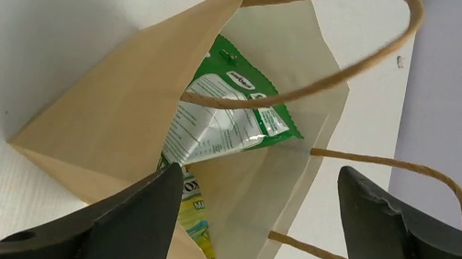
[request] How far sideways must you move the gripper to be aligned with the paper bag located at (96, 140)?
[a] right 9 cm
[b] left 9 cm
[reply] b
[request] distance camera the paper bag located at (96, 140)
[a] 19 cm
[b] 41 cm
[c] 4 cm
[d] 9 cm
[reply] a
